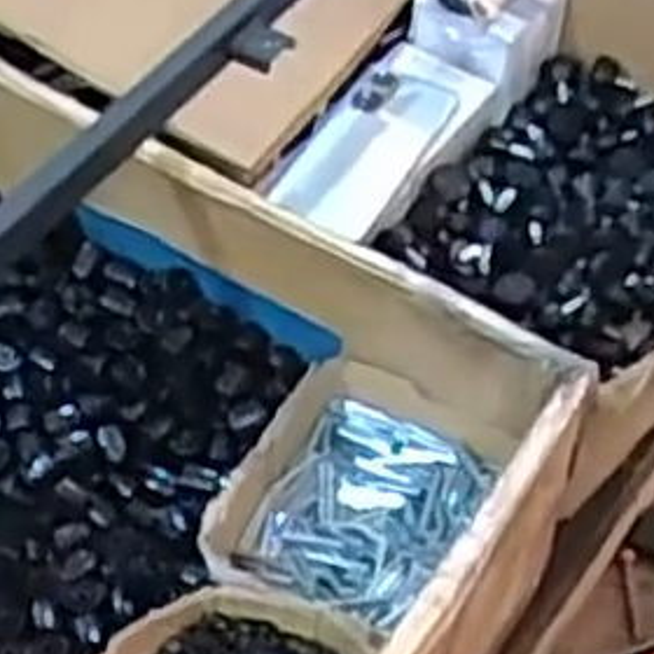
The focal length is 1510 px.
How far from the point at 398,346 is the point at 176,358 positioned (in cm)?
15.9

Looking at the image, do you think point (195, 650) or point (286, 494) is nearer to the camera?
point (195, 650)

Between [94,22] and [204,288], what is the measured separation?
300mm

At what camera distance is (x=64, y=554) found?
88.9 centimetres

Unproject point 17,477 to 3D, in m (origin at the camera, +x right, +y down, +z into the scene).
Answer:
(-0.180, 0.088, 0.907)

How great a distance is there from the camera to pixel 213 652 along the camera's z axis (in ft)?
2.639

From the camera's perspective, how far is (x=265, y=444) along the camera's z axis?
2.853 feet

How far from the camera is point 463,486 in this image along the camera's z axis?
0.862 meters

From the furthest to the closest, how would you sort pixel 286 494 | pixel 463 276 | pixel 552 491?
pixel 463 276, pixel 286 494, pixel 552 491

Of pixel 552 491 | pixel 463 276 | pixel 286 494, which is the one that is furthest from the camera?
pixel 463 276

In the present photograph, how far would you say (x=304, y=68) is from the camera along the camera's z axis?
1.089 metres

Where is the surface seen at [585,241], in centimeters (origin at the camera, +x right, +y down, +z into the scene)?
(17.8, -5.9, 103.0)

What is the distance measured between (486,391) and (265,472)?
0.137m

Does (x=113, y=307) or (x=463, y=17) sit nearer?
(x=113, y=307)

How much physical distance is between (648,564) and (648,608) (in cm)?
2.8

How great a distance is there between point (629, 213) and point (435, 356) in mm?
268

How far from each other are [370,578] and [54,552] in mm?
184

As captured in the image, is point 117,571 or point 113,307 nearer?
point 117,571

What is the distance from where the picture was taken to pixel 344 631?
793 mm

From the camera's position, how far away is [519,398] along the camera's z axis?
81.9cm

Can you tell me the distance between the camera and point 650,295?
99.6cm

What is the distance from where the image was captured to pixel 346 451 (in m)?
0.909

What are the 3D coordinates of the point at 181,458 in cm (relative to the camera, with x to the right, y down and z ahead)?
(-8.5, 7.7, 90.0)
